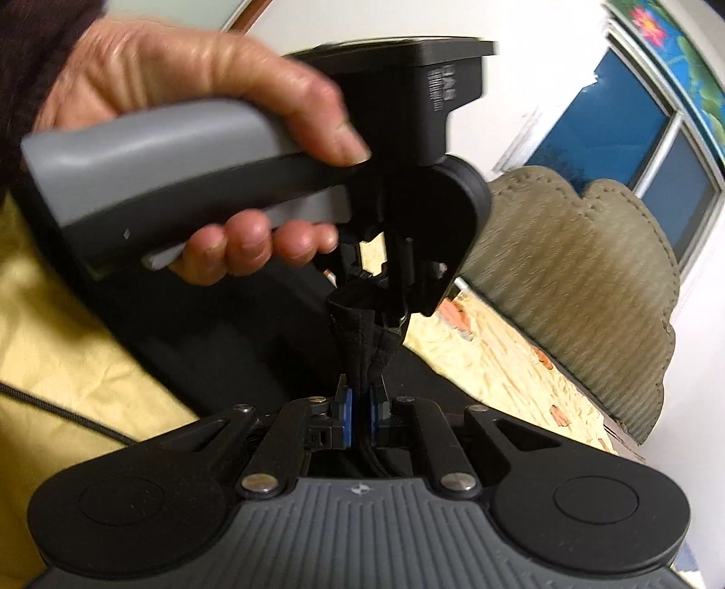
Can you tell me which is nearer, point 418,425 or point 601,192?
point 418,425

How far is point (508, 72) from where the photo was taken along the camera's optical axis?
97.1cm

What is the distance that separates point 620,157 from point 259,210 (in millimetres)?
1614

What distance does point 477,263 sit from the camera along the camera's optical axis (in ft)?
3.88

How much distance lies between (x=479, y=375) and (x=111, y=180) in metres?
0.40

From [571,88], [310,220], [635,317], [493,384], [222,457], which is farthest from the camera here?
[635,317]

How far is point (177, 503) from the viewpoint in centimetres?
4.5

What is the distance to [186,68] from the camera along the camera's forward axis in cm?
7.0

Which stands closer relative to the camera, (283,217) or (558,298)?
(283,217)

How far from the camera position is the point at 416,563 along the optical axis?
0.04 m

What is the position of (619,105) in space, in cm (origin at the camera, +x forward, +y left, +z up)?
(96.9, -113.1, 87.5)

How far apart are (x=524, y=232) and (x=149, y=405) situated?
4.115ft

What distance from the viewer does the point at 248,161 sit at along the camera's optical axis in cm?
9.2

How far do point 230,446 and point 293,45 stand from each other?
1409 mm

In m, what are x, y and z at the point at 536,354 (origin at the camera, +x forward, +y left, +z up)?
(0.815, -0.465, -0.135)

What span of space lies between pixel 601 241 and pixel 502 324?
75.3 cm

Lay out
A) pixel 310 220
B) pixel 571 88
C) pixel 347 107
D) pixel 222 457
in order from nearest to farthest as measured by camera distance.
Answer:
1. pixel 222 457
2. pixel 347 107
3. pixel 310 220
4. pixel 571 88

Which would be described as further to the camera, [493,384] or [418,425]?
[493,384]

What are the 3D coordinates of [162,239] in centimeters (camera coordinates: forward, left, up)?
(8.5, 5.8, 1.9)

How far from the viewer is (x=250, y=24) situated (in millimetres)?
964

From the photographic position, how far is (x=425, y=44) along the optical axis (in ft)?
0.27

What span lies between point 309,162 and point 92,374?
0.368 ft

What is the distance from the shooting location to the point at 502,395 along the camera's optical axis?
386 mm
